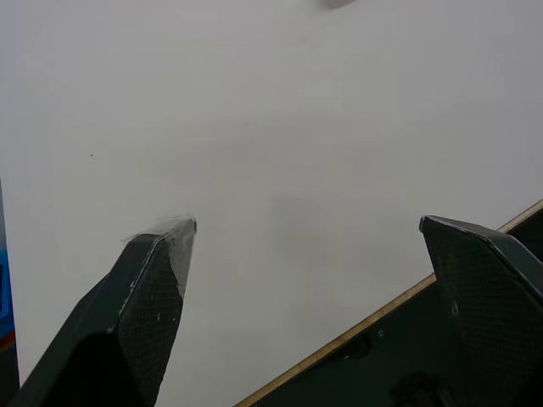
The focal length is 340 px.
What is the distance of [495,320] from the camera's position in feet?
0.220

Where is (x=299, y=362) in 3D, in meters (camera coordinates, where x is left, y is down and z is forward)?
(-0.013, 0.064, 0.139)

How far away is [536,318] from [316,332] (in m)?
0.091

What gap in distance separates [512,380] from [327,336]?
80 millimetres

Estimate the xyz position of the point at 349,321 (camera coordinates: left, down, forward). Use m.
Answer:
(-0.033, 0.046, 0.135)

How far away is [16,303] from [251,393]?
195mm

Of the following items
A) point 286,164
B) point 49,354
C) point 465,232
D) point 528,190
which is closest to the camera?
point 49,354

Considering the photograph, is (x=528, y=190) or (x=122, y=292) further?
(x=528, y=190)

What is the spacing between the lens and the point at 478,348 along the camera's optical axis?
0.072 meters

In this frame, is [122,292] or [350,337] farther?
[350,337]

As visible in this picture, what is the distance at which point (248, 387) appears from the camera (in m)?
0.139

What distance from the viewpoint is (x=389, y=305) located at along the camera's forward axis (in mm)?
134

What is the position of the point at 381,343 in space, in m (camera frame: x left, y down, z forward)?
(-0.057, 0.069, 0.169)

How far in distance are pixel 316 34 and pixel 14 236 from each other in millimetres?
271

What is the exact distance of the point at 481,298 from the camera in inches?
2.82

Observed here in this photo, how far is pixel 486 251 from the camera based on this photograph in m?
0.071

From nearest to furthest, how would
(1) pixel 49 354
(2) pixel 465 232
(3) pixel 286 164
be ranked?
1. (1) pixel 49 354
2. (2) pixel 465 232
3. (3) pixel 286 164

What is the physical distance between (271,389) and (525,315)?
0.358ft

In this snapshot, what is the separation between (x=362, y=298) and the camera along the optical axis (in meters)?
0.134

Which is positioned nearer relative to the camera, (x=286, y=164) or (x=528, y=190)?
(x=528, y=190)

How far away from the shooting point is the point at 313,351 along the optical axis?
0.138m

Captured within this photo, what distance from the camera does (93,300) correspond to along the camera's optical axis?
0.200ft
